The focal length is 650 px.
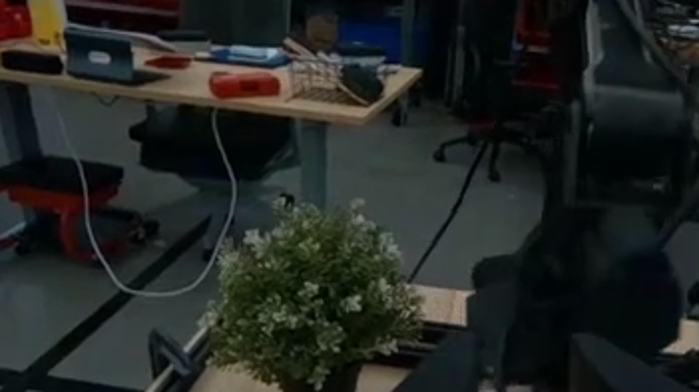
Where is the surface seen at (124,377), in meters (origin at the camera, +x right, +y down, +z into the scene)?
(-0.723, 0.596, 2.215)

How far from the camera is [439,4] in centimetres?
500.4

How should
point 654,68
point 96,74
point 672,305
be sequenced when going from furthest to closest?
point 96,74 → point 654,68 → point 672,305

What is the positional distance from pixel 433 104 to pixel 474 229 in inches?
86.16

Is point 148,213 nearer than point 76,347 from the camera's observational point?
No

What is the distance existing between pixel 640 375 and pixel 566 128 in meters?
0.342

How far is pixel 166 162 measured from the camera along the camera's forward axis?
2.908m

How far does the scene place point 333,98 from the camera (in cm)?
221.0

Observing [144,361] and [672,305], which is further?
[144,361]

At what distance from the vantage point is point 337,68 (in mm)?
2306

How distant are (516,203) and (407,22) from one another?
1.915 metres

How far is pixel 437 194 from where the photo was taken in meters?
3.638

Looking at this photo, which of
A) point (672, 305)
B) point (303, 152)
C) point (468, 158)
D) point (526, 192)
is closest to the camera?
point (672, 305)

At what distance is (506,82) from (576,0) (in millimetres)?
3884

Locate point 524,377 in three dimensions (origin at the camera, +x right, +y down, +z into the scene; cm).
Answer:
(12.0, 12.5, 42.5)

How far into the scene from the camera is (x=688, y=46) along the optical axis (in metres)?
2.232

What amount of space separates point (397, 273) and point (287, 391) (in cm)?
15.7

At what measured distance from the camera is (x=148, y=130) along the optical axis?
2918mm

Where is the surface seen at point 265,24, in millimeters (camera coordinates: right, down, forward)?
(-339, -727, 2946)

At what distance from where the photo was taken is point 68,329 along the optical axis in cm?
247.4

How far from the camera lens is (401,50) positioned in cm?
492.9

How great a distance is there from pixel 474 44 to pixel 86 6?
277.2 centimetres

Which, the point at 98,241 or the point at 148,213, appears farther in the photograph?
the point at 148,213
